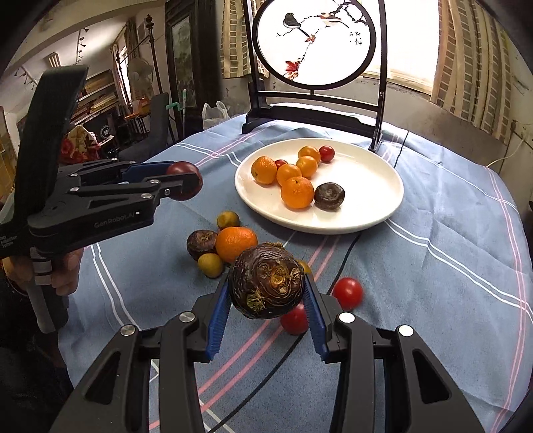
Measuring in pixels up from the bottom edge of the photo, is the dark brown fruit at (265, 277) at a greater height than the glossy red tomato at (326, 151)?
No
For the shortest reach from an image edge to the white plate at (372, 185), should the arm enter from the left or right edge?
Right
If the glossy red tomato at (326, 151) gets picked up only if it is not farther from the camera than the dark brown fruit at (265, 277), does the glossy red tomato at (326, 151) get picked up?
No
